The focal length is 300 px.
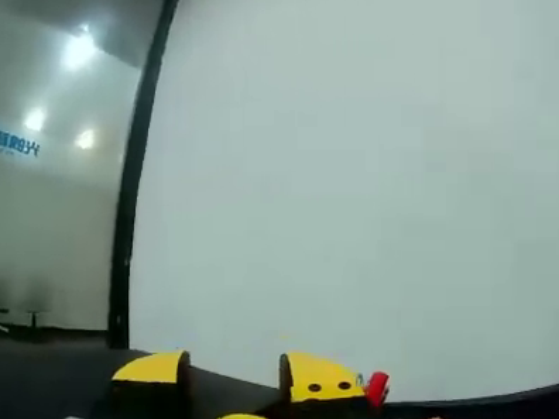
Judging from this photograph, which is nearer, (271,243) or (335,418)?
(335,418)

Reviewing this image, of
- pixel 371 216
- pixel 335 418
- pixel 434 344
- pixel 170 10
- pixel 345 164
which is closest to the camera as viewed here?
pixel 335 418

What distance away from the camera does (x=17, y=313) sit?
0.515 metres

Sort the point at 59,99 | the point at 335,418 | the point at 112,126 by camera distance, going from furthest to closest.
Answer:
the point at 112,126 → the point at 59,99 → the point at 335,418

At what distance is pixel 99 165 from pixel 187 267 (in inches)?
18.03

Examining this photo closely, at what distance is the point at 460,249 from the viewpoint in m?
0.384

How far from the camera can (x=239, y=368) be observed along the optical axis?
0.535 metres

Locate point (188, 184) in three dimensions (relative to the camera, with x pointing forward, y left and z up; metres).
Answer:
(0.739, 0.232, 0.066)

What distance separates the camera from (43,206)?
63.0cm

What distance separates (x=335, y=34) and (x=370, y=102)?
0.216 metres

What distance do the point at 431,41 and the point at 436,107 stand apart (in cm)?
15.6

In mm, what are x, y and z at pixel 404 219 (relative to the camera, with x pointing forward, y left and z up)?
(442, -197, -14)

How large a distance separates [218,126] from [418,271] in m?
0.572

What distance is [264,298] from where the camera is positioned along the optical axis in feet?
1.786

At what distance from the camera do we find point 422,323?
1.273 feet

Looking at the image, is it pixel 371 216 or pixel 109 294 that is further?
pixel 109 294

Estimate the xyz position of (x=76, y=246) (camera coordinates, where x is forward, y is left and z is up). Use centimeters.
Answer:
(70.9, 57.5, -10.5)

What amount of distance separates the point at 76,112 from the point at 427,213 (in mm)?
967

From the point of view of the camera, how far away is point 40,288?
1.928 feet

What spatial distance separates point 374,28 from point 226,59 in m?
0.439

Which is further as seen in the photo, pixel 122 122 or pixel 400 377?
pixel 122 122

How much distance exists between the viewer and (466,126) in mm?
409

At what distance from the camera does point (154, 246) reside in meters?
0.761
